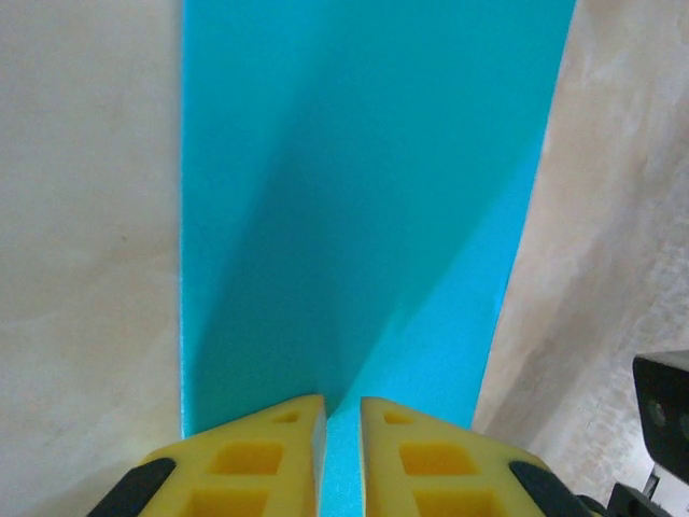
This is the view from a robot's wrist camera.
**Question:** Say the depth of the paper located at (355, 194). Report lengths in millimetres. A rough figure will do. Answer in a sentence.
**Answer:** It's roughly 81 mm from the lens.

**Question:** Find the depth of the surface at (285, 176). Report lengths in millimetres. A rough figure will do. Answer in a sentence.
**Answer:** The surface at (285, 176) sits about 70 mm away.

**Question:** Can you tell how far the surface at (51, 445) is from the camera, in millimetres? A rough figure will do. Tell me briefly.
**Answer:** Close to 60 mm.

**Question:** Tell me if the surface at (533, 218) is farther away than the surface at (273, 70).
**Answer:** Yep

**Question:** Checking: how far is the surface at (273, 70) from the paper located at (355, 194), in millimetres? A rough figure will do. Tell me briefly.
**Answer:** About 27 mm, straight-line.

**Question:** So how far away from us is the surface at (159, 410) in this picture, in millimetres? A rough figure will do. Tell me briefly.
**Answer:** 69 mm, roughly.

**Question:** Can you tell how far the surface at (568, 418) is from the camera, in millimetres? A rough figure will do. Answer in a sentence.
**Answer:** That's 217 mm.

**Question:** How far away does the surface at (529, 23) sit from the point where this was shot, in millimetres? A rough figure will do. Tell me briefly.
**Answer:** Around 97 mm.

